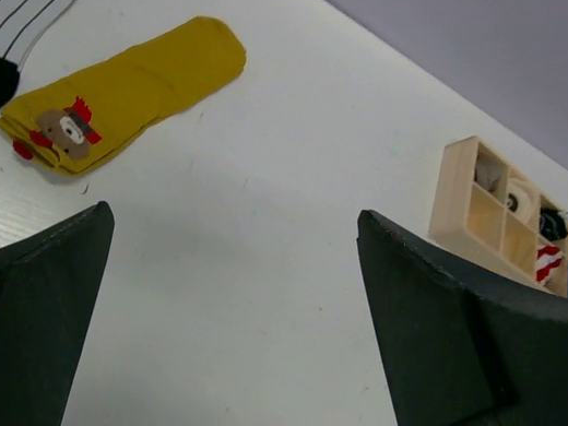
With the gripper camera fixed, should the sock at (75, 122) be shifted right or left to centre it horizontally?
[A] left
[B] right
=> B
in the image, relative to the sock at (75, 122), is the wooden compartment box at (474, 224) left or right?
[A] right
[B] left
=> A
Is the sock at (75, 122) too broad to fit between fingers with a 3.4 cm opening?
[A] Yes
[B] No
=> A
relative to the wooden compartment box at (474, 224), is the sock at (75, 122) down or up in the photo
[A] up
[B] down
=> A
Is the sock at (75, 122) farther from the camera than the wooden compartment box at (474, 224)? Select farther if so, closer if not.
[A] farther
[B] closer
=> B
